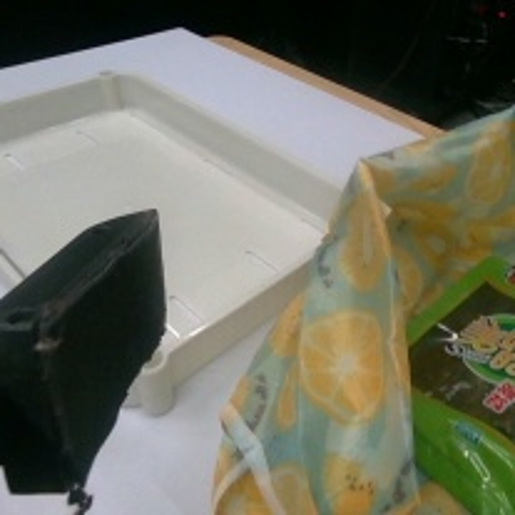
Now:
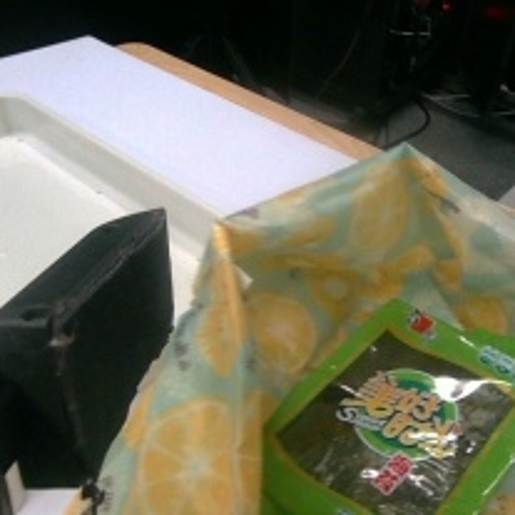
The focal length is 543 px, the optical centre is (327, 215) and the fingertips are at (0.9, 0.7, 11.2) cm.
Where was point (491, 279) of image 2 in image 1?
out of view
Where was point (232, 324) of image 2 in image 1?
[379, 243]
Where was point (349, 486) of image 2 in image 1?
[464, 404]
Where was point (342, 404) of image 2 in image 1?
[449, 341]
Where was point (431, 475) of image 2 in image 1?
out of view
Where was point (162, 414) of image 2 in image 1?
[313, 320]
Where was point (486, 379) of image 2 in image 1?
out of view
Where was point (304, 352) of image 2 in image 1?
[413, 294]
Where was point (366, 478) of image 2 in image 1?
[478, 399]
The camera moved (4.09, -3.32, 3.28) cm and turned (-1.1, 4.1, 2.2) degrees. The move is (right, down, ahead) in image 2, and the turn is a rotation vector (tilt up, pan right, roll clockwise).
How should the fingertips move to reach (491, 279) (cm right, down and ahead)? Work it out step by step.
Same point in image 1: out of view, so can't triangulate
Depth ≈ 28.4 cm
Right of the camera = (x − centre x) × depth ÷ focal length = (491 − 327) × 28.4 ÷ 543 = 8.6 cm
Down from the camera = (y − centre y) × depth ÷ focal length = (279 − 215) × 28.4 ÷ 543 = 3.3 cm
From the fingertips = (right, down, depth) − fingertips = (8.6, 3.3, 28.4) − (0.9, 0.7, 11.2) = (7.7, 2.6, 17.2) cm
Between the fingers? no
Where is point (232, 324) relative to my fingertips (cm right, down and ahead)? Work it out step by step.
Same point in image 1: (379, 243)
Lens distortion: small
With the camera's turn undone = (379, 243) rotated by (1.1, -4.1, -2.2) degrees = (341, 231)
Parallax in x = 341 − 232 = 109 px
Pixels from centre = 341 − 327 = 14 px
Depth = (focal length × move right − pixels from centre × move ahead) ÷ parallax = (543 × 4.09 − 14 × 3.28) ÷ 109 = (2220.87 − 45.92) ÷ 109 = 2174.95 ÷ 109 = 20.0 cm
Right of the camera = (x − centre x) × depth ÷ focal length = (232 − 327) × 20.0 ÷ 543 = -3.5 cm
Down from the camera = (y − centre y) × depth ÷ focal length = (324 − 215) × 20.0 ÷ 543 = 4.0 cm
From the fingertips = (right, down, depth) − fingertips = (-3.5, 4.0, 20.0) − (0.9, 0.7, 11.2) = (-4.4, 3.3, 8.8) cm
Between the fingers? no
